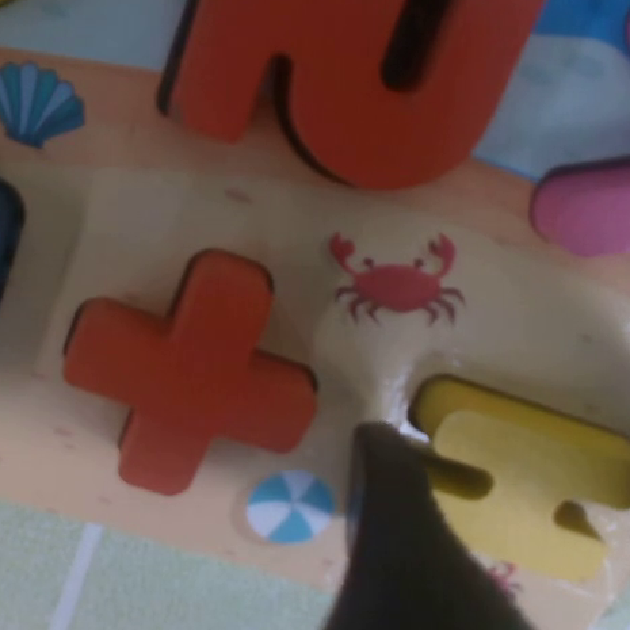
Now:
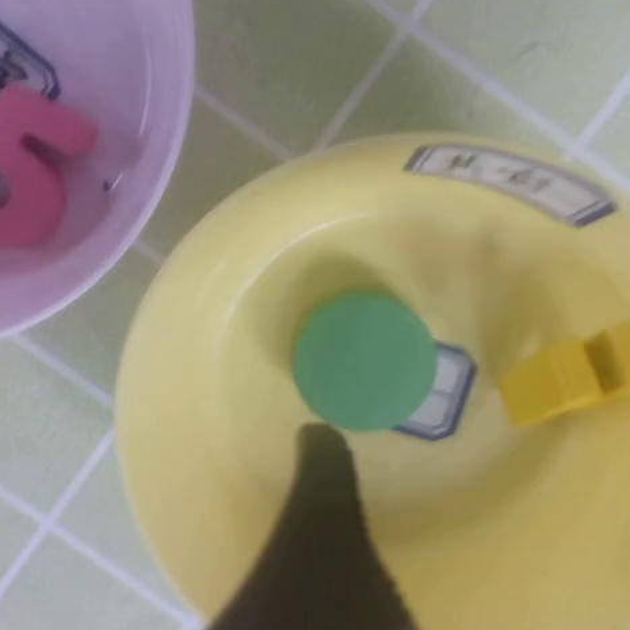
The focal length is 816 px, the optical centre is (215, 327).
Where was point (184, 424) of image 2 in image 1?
out of view
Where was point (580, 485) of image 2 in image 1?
out of view
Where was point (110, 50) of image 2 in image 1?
out of view
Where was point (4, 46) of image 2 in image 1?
out of view
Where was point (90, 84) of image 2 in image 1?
out of view
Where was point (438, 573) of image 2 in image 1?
on the gripper
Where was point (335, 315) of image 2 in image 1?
out of view
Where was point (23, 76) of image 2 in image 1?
out of view
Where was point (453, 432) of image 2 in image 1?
out of view
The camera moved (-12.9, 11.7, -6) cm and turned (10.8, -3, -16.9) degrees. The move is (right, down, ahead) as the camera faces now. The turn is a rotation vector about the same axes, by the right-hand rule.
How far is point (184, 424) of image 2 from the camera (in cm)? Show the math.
Match in image 1: out of view, so can't triangulate
Estimated depth ≈ 20.5 cm
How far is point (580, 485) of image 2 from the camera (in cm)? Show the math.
Match in image 1: out of view, so can't triangulate
Estimated depth ≈ 19.4 cm
